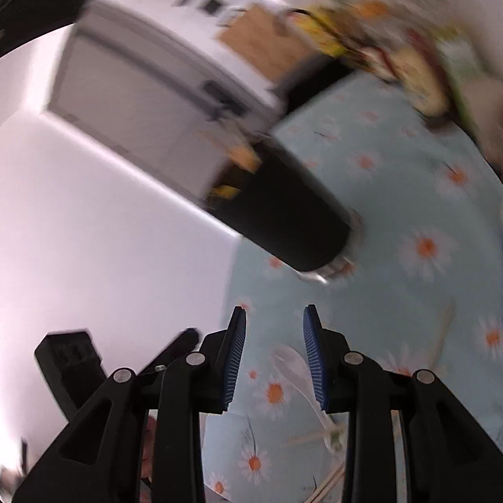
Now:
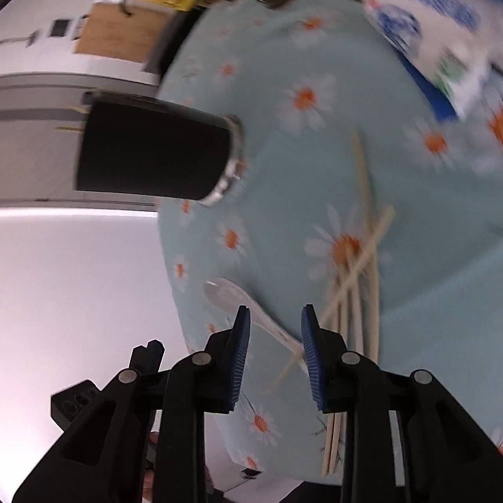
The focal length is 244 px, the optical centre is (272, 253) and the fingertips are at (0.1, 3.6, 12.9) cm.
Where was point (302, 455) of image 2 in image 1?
[279, 500]
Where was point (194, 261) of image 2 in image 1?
[261, 312]
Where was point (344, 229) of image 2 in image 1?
[407, 364]
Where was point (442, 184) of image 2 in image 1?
[482, 365]
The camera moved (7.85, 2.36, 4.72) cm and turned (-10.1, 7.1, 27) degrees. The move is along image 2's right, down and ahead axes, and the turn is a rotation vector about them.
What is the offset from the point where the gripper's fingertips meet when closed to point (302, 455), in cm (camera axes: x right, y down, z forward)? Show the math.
In image 1: (279, 500)
Lens distortion: too large to triangulate
Depth ≈ 18.6 cm
Right of the camera ≈ 3.1 cm
Down from the camera ≈ 20.8 cm
From the fingertips = (right, down, depth) - fingertips = (3.1, 20.8, 18.6) - (0.1, 3.6, 12.9) = (3.0, 17.2, 5.7) cm
Is that point where the fingertips would close? no
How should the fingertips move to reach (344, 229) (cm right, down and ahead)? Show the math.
In image 1: (407, 364)
Lens distortion: too large to triangulate
Depth ≈ 16.3 cm
Right of the camera ≈ 5.0 cm
Down from the camera ≈ -1.7 cm
From the fingertips = (right, down, depth) - fingertips = (5.0, -1.7, 16.3) - (0.1, 3.6, 12.9) = (4.9, -5.3, 3.4) cm
Is that point where the fingertips would close? no
